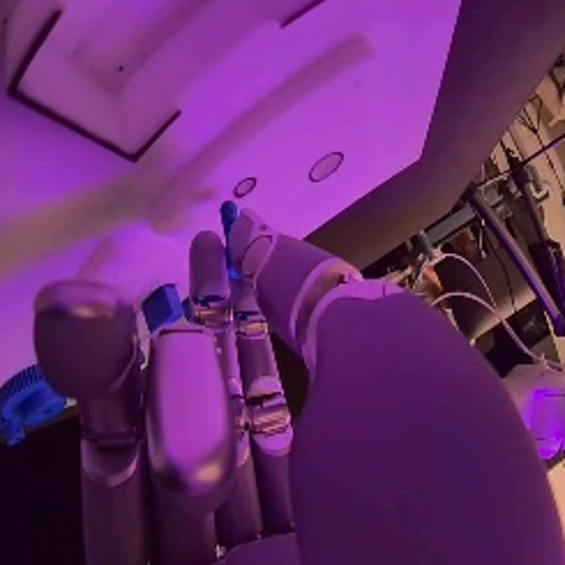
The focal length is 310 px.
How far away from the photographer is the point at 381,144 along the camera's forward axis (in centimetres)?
19.8

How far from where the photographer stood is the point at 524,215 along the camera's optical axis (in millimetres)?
632

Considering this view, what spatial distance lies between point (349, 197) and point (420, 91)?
97 mm

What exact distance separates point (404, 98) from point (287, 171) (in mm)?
76

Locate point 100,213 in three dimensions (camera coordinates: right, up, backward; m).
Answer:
(-0.073, 0.024, -0.115)

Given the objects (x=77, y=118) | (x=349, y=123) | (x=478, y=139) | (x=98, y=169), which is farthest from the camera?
(x=478, y=139)

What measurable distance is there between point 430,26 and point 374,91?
0.04 m

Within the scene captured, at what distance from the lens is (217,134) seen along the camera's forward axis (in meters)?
0.12

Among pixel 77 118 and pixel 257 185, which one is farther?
pixel 257 185

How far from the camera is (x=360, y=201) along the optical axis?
0.29m

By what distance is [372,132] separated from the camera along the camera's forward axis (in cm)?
17.7

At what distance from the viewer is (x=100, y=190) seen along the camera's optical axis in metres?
0.11

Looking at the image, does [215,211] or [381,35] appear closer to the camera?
[381,35]

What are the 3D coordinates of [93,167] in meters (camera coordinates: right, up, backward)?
(-0.064, 0.033, -0.096)

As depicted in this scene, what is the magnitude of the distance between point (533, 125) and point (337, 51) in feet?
10.53

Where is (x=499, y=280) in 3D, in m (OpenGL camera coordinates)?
(1.019, 0.043, -1.260)

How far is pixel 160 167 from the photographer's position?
11.5 cm

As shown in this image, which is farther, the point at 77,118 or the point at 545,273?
the point at 545,273

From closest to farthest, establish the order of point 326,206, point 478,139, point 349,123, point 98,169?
point 98,169, point 349,123, point 326,206, point 478,139

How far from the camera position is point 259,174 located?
0.498 feet

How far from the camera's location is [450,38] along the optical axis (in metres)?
0.13

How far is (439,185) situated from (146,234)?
0.38 m

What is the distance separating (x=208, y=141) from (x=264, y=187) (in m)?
0.05
